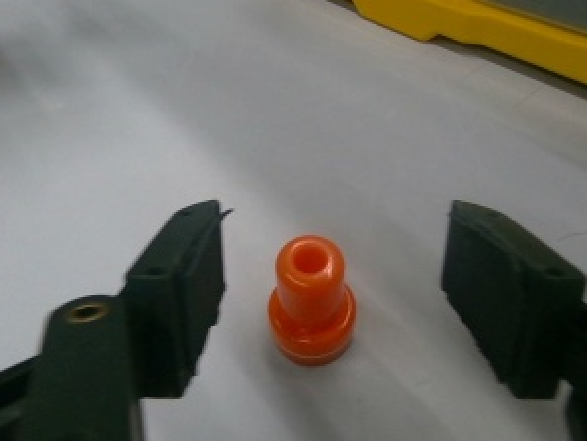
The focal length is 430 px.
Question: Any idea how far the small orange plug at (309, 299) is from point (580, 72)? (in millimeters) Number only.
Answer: 173

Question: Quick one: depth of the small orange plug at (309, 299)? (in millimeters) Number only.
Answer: 109

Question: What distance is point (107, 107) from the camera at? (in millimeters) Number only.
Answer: 227

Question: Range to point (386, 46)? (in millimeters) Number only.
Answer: 246

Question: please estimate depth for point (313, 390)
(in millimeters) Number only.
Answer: 123

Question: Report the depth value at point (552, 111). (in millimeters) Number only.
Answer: 196

